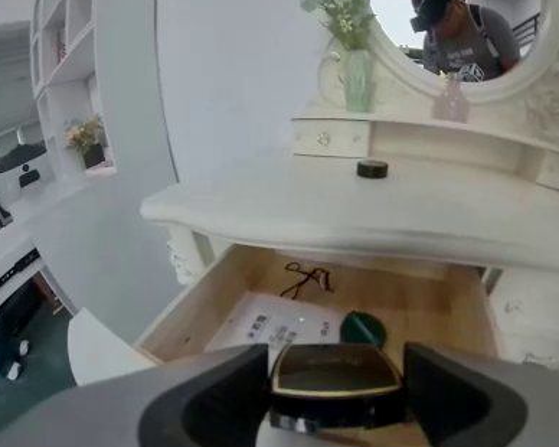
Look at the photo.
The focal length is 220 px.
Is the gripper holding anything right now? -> Yes, it is holding a shiny black object with gold trim.
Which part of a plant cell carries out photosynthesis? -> The chloroplast
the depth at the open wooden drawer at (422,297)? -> In this image, the depth of the open wooden drawer at (422,297) is roughly 0.246 m.
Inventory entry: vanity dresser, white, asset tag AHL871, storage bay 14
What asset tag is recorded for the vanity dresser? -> AHL871
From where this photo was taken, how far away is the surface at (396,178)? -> The estimated depth of the surface at (396,178) from the camera is 0.295 m.
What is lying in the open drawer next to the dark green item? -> A white paper or packet with printing
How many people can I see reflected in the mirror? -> One
